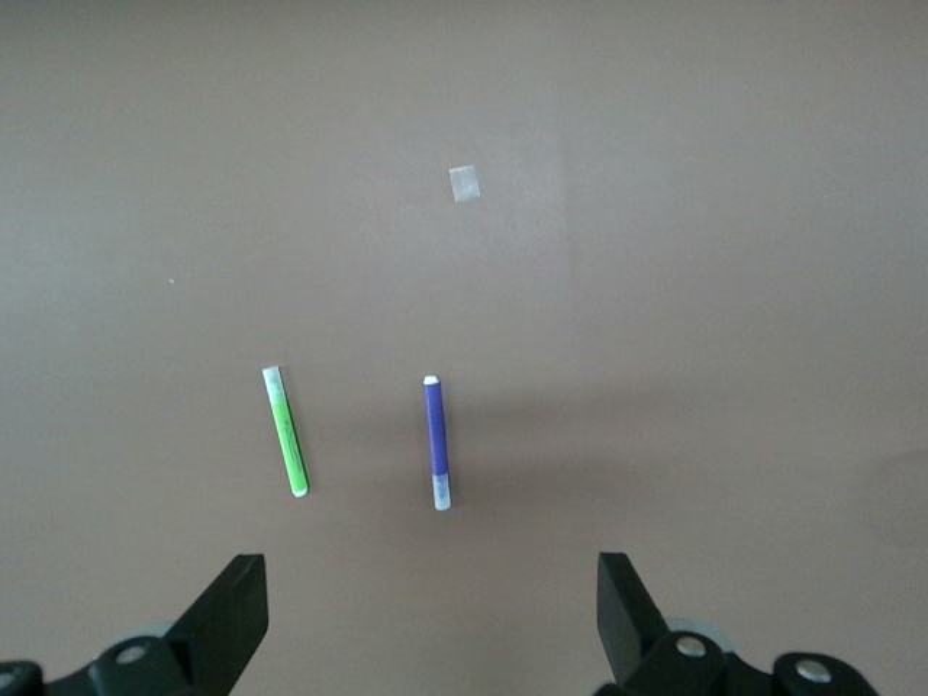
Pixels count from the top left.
**Question:** Which side of the frame, left or right, is free of the green pen at (271, 373)?
**Answer:** right

**Question:** Would pulling the green pen at (271, 373) toward the purple pen at (429, 384) mean dragging it to the right in the image?
**Answer:** yes

